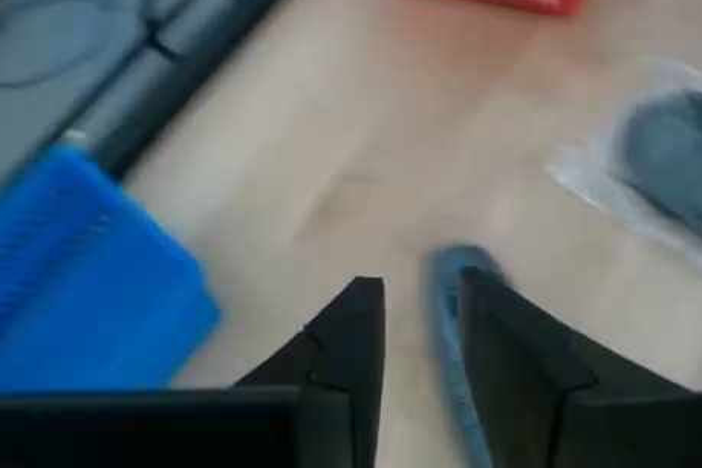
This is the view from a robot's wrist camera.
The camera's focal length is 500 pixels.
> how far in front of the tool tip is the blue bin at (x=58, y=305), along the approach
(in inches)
5.0 inches
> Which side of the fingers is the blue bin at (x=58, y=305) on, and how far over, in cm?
17.6 centimeters left
